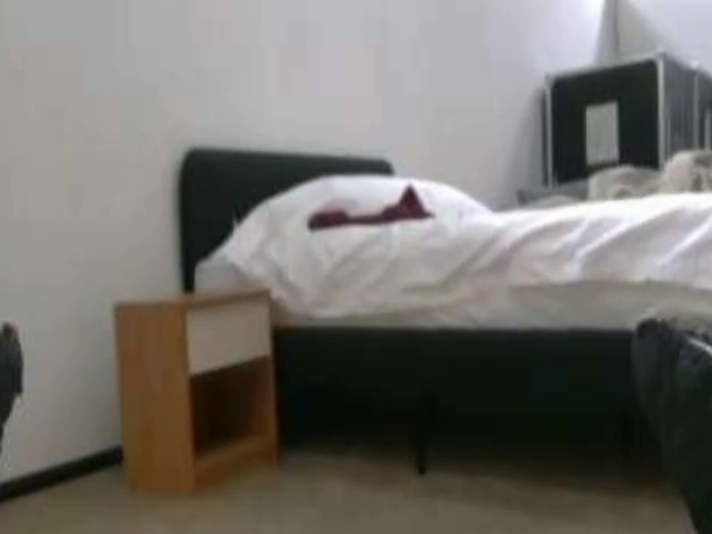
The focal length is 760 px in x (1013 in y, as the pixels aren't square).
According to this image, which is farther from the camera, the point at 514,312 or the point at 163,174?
the point at 163,174

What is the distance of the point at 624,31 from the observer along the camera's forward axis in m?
6.841

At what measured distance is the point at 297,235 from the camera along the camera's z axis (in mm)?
2616

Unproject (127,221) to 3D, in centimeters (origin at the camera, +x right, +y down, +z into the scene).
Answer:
(-83.5, -12.3, 271.0)

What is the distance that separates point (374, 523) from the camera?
193.3 cm

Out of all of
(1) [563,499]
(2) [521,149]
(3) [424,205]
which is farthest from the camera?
(2) [521,149]

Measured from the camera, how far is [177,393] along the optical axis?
220.9 cm

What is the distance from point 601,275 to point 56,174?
169.9 cm

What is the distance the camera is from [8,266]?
232.1 cm

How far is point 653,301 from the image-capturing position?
6.245ft

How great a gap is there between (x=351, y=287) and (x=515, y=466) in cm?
64.8

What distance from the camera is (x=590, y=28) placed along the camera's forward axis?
21.499 ft

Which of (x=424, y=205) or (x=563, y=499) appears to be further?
(x=424, y=205)

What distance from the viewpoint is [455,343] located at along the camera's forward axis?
7.366ft

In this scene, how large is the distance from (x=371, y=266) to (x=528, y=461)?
0.658 m

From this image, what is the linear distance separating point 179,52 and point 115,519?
145.2cm

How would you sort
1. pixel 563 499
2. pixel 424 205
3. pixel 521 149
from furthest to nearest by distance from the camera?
pixel 521 149 → pixel 424 205 → pixel 563 499

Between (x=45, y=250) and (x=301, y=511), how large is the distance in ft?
3.618

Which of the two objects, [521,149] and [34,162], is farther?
[521,149]

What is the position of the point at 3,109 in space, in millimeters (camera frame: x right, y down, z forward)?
(-1118, -375, 2332)

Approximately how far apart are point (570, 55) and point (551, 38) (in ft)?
1.177

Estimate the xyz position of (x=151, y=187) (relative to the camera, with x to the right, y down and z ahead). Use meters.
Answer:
(-0.773, -0.222, 2.806)

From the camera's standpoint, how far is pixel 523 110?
18.083ft
